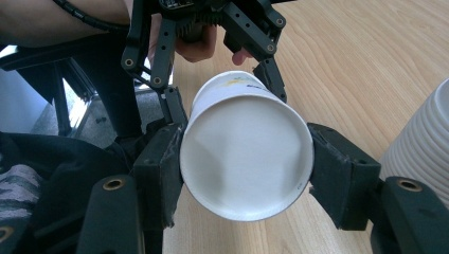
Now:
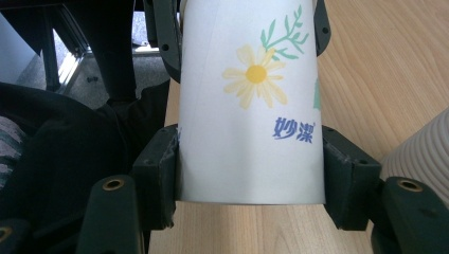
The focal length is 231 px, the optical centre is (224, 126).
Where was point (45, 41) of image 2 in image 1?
[55, 90]
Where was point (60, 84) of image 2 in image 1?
[72, 128]
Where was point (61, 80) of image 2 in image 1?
[72, 125]
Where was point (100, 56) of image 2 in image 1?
[105, 99]
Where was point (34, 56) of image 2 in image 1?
[46, 105]
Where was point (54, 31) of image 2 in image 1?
[64, 80]
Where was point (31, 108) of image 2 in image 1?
[46, 154]
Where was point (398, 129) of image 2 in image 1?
[389, 133]
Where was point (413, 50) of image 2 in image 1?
[393, 57]
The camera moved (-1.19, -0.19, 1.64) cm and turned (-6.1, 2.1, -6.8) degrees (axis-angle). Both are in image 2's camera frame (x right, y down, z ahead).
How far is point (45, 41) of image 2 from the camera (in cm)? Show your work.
Match in image 1: (55, 90)
Lens distortion: small
Without the rotation = (55, 90) rotated by (6.1, -2.1, 6.8) degrees = (44, 41)
Disparity in x = 44 - 45 = -1 px, too small to triangulate
Estimated depth ~ 115.6 cm
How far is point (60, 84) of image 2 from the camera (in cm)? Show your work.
Match in image 1: (72, 128)
Lens distortion: small
Without the rotation = (72, 128) rotated by (6.1, -2.1, 6.8) degrees = (60, 84)
Disparity in x = 60 - 60 = 0 px, too small to triangulate
Estimated depth ~ 117.2 cm
